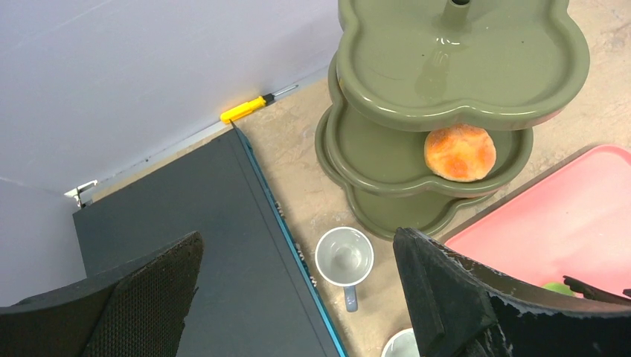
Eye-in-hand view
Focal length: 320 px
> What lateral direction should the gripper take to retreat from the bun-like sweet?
left
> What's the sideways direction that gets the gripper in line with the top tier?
right
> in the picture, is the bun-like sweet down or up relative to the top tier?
down
